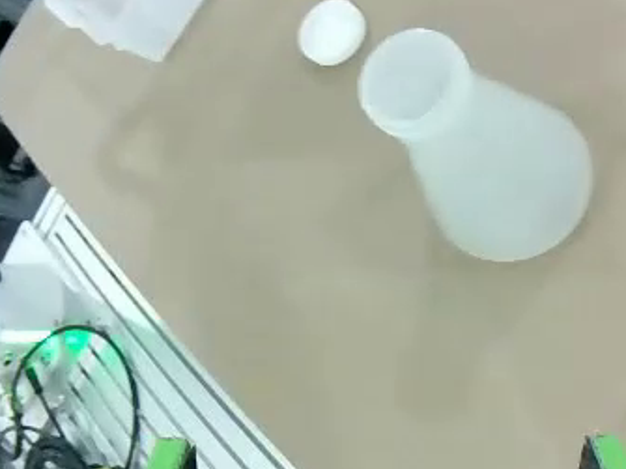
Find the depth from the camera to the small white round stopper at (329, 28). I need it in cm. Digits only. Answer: 51.6
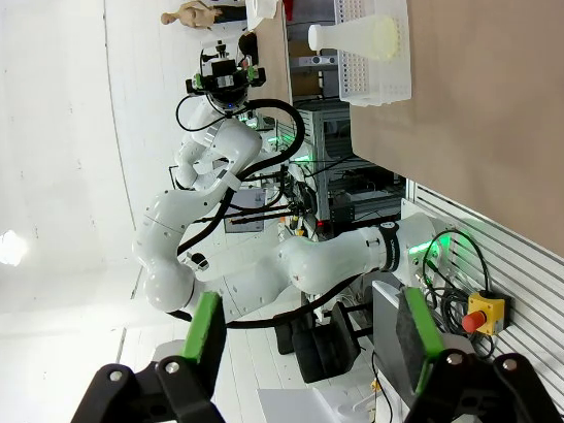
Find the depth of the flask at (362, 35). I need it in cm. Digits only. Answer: 64.0
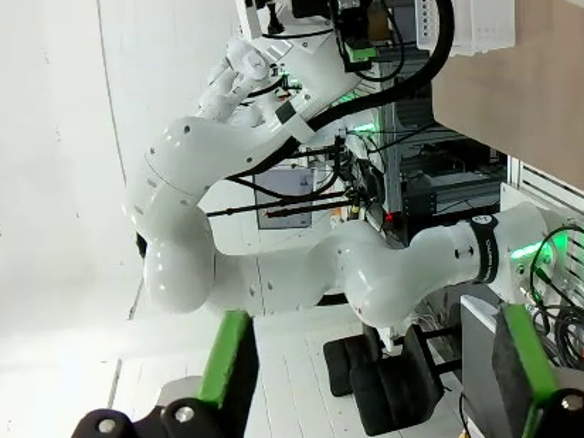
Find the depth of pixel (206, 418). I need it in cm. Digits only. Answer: 10.2
